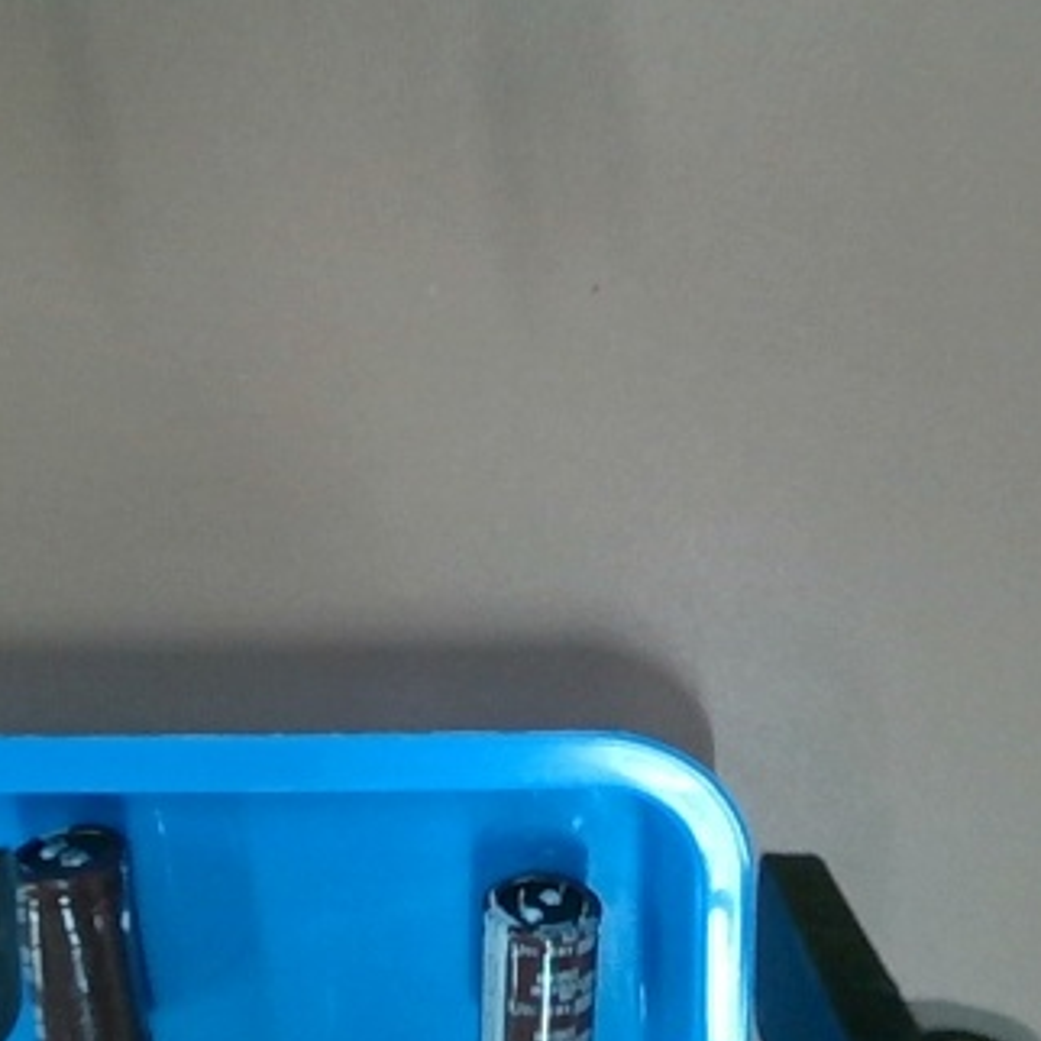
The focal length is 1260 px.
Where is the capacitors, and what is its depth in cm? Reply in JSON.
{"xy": [547, 984], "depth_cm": 30.3}
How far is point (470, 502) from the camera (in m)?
0.32
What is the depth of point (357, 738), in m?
0.29
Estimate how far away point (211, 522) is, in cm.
31.9
